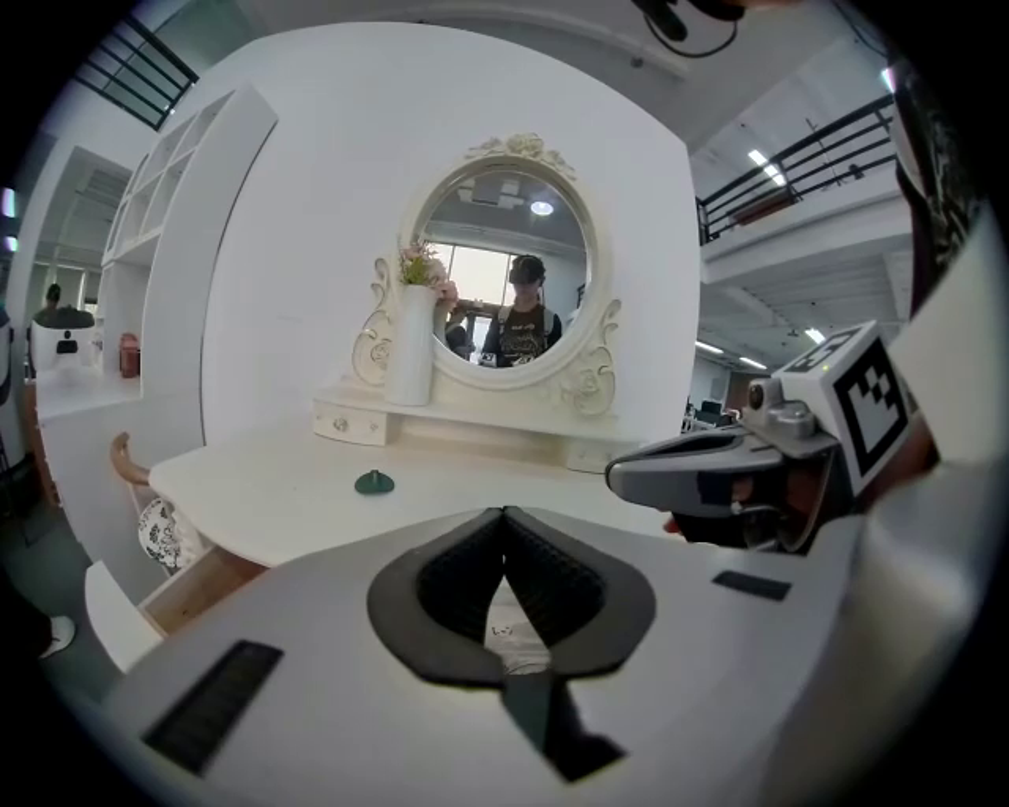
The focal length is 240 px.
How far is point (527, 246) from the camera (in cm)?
55.7
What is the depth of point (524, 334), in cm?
58.2
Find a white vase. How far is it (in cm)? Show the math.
Position in the image: (407, 377)
Edges: (393, 343), (432, 346)
Apparent size = sqrt((432 - 393)^2 + (346 - 343)^2) = 39 px
Physical size: about 7.9 cm
Depth = focal length * physical size / apparent size = 240 * 7.9 / 39 = 48.6 cm
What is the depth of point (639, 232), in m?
0.554
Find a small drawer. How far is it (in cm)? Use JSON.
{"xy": [344, 424], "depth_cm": 42.5}
